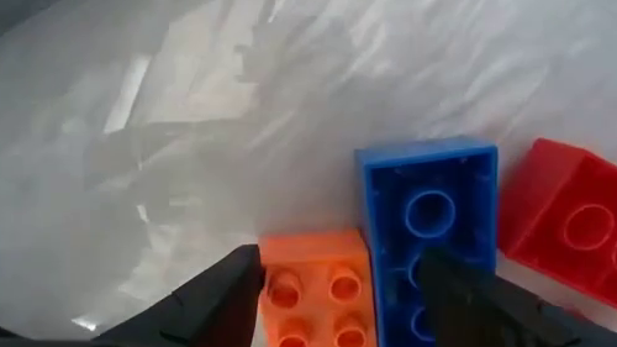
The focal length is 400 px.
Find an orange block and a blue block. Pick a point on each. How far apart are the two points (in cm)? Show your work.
Orange block: pixel (318, 330), depth ≈ 11.0 cm
Blue block: pixel (430, 235), depth ≈ 10.1 cm
Difference across the image ≈ 3.9 cm
Depth difference = 11.0 - 10.1 = 0.9 cm
Distance = √(difference across the image² + depth difference²) = √(3.9² + 0.9²) = 4.0 cm
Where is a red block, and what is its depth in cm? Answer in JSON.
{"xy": [596, 235], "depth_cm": 9.5}
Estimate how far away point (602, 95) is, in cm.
10.5
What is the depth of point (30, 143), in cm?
11.2
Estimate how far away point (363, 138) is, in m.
0.110
